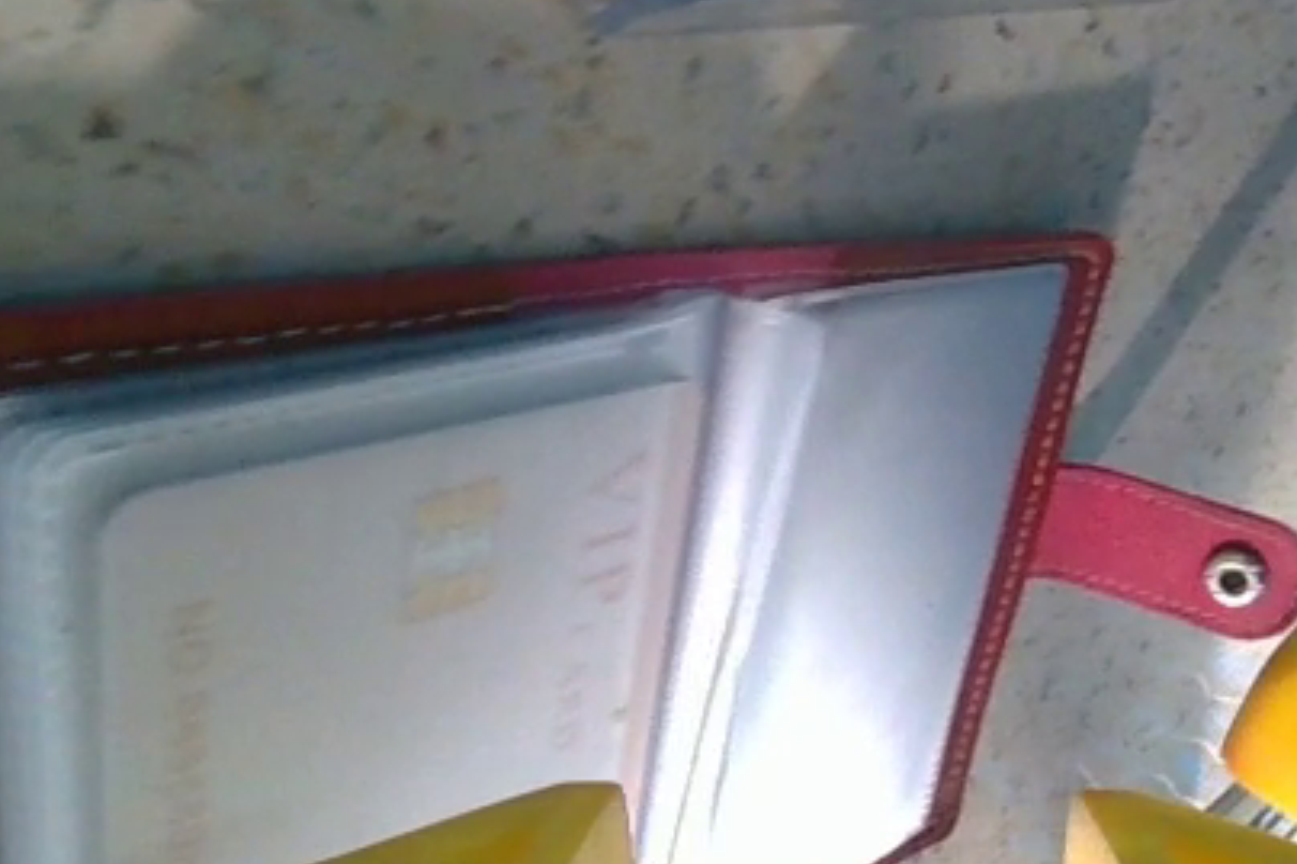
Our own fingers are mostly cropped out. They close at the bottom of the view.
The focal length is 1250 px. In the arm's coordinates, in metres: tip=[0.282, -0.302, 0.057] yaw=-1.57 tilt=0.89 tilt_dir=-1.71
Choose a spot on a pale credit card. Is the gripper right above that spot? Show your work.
Pale credit card: pixel (367, 643)
Spot straight below the gripper: (555, 649)
Gap right in the image ≈ -0.016 m
Gap up in the image ≈ 0.012 m
Image right, in the arm's axes = (cos(yaw), sin(yaw)) = (cos(-1.57), sin(-1.57)) = (0.001, -1.000)
Image up, in the arm's axes = (-sin(yaw), cos(yaw)) = (1.000, 0.001)
Move = gap right · image right + gap up · image up = -0.016 · (0.001, -1.000) + 0.012 · (1.000, 0.001) = (0.012, 0.016) m
Goal = tip + move = (0.282, -0.302) + (0.012, 0.016) = (0.294, -0.286) m
Distance to move = √(0.012² + 0.016²) = 0.02000 m
Lined up (within 0.02 m)? 0.02000 ≥ 0.02, so no
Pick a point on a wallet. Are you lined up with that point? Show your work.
Wallet: pixel (383, 557)
Spot straight below the gripper: (555, 649)
Gap right in the image ≈ -0.013 m
Gap up in the image ≈ 0.019 m
Image right, in the arm's axes = (cos(yaw), sin(yaw)) = (cos(-1.57), sin(-1.57)) = (0.001, -1.000)
Image up, in the arm's axes = (-sin(yaw), cos(yaw)) = (1.000, 0.001)
Move = gap right · image right + gap up · image up = -0.013 · (0.001, -1.000) + 0.019 · (1.000, 0.001) = (0.019, 0.013) m
Goal = tip + move = (0.282, -0.302) + (0.019, 0.013) = (0.301, -0.289) m
Distance to move = √(0.019² + 0.013²) = 0.023 m
Lined up (within 0.02 m)? 0.023 ≥ 0.02, so no
